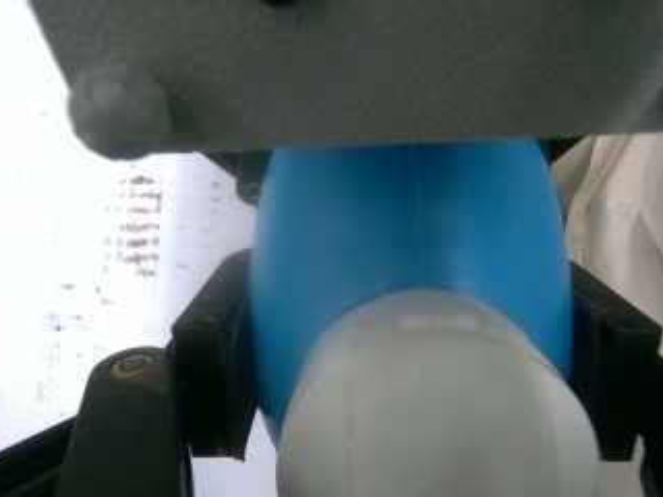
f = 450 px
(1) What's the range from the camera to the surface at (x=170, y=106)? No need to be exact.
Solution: 49 mm
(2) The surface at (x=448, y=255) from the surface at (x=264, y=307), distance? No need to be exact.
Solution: 33 mm
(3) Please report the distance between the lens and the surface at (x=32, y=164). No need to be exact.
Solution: 329 mm
